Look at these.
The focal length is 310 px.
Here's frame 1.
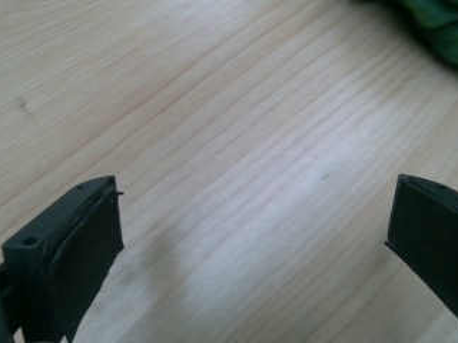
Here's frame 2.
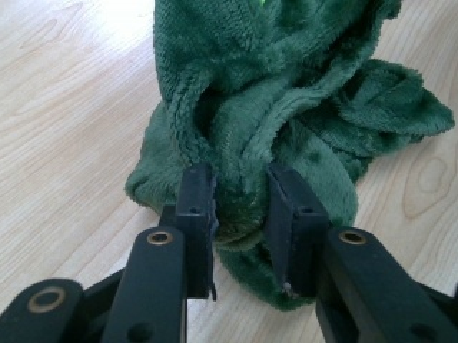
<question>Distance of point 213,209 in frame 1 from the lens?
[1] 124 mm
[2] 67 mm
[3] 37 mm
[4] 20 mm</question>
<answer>[1] 124 mm</answer>
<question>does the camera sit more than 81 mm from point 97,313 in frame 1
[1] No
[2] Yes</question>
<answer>[2] Yes</answer>
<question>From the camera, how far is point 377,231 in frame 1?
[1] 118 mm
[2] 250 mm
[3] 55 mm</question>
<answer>[1] 118 mm</answer>
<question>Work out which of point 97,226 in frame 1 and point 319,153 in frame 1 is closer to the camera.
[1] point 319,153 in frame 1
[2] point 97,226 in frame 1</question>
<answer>[2] point 97,226 in frame 1</answer>
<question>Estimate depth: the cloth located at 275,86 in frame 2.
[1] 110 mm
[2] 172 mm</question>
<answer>[1] 110 mm</answer>
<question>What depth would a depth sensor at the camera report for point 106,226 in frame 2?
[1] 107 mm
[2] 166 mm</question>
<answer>[2] 166 mm</answer>
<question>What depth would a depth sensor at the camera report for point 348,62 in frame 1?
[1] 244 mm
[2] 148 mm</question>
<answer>[2] 148 mm</answer>
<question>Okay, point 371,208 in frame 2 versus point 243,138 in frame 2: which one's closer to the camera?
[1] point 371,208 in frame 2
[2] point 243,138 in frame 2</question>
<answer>[2] point 243,138 in frame 2</answer>
